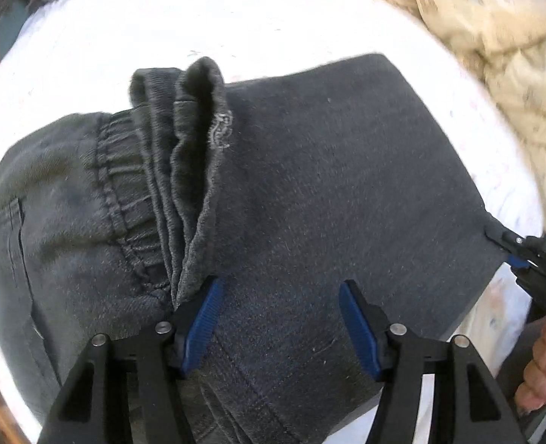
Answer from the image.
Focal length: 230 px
1. Would the dark pants at (316,178) be more than 260 mm from the camera in this shot? True or false?
false
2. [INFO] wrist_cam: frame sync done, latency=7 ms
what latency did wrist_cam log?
7 ms
3. For this photo, is the spot at pixel (279,260) or the spot at pixel (341,100) closer to the camera?
the spot at pixel (279,260)
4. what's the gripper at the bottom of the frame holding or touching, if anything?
Its blue-tipped fingers are open over the dark fabric, with nothing clearly gripped between them.
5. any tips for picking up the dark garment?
pinch a raised fold, lift slowly
6. Is the spot at pixel (216,82) further back in the scene than the spot at pixel (307,152)? True or false?
false
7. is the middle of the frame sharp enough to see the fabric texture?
yes, weave and seams are visible
8. How far into the scene is the spot at pixel (332,200), counting from the camera (mm)? Roughly is fine.
139 mm
